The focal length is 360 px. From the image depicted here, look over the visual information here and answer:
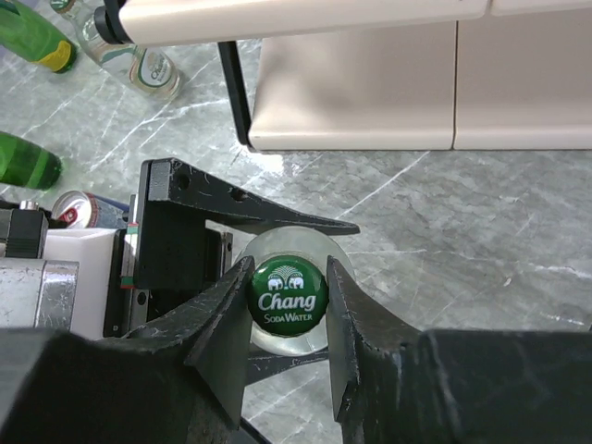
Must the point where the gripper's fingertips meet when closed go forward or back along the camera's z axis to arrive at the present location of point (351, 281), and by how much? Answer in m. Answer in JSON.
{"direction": "back", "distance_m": 0.037}

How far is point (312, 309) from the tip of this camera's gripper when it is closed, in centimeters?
3.1

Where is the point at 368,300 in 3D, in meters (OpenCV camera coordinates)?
(0.017, 0.021, 0.097)

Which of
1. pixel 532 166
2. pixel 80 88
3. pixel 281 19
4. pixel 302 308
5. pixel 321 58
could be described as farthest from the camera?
pixel 80 88

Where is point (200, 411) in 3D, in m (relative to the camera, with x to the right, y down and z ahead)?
(-0.020, 0.038, 0.072)

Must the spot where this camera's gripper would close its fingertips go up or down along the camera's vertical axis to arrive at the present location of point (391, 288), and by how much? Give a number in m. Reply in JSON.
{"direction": "down", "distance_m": 0.053}

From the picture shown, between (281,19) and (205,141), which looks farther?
(205,141)

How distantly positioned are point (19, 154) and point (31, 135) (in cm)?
10.1

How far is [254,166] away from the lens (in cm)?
45.5

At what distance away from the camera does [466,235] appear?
1.231 feet

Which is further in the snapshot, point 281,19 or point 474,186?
point 474,186

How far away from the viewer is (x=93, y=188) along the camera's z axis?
1.706 ft

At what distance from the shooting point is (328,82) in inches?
16.57

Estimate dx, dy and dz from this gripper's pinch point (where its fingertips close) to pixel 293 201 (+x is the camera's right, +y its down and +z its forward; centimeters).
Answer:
(-0.6, -4.1, 28.4)

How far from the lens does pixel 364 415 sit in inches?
2.51

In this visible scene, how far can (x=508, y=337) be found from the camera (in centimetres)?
3.3

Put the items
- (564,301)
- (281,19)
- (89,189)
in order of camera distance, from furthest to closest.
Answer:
(89,189) > (564,301) > (281,19)

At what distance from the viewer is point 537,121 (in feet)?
1.158

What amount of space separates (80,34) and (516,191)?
0.493 meters

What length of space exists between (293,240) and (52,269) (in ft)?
0.314

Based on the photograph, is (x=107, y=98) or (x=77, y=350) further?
(x=107, y=98)

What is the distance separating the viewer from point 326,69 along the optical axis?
425 mm

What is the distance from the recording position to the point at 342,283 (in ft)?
0.360

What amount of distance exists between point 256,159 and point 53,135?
352mm

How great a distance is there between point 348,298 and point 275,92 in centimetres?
38.4

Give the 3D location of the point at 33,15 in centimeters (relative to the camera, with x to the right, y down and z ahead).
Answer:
(-38.3, -29.2, 51.3)

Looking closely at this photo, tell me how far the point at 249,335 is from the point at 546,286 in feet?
1.112
